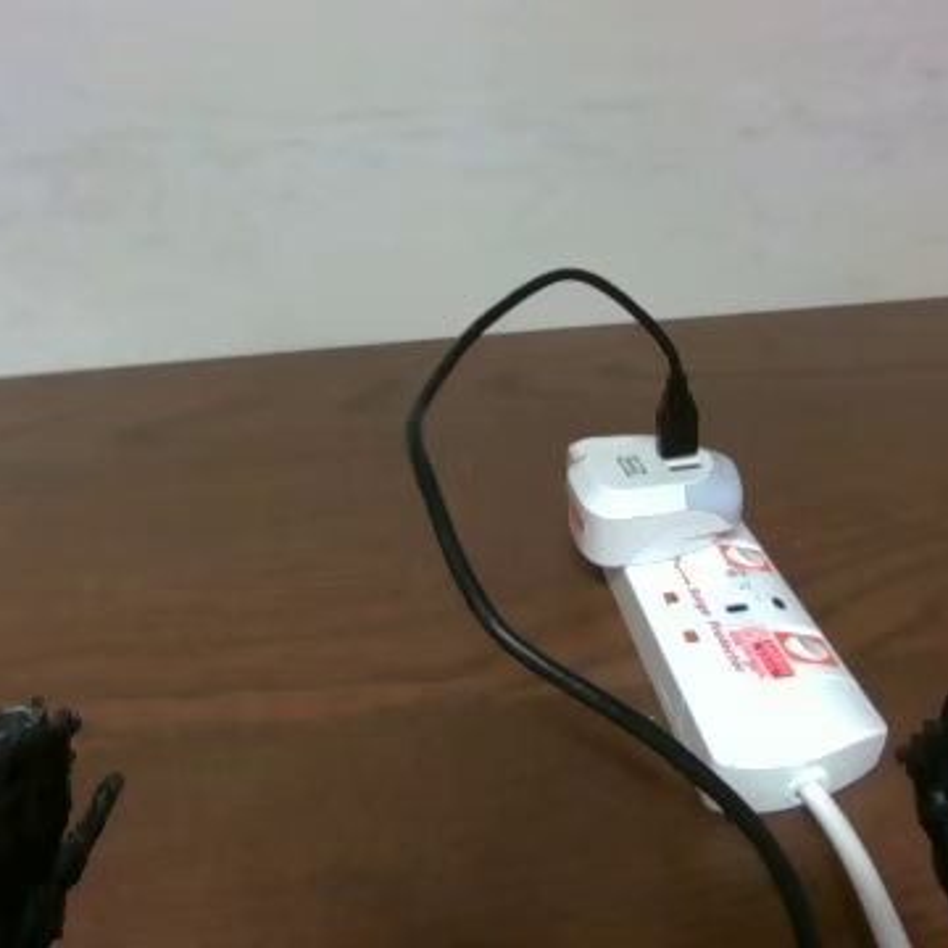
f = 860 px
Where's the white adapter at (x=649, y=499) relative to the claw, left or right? From what I can see, right.
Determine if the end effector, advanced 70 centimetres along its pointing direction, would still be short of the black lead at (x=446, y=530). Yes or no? No.
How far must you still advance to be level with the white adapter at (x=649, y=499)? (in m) Roughly 0.233 metres ahead of the tips.
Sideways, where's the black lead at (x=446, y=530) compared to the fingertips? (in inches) Should be 0.7 inches to the left.
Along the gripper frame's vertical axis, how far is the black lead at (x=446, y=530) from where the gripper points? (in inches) The TCP, moving up or down in gripper coordinates to center on the black lead at (x=446, y=530), needs to go 5.0 inches down.
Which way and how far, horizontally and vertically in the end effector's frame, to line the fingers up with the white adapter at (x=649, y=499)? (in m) Shift 0.067 metres to the right and 0.080 metres down.
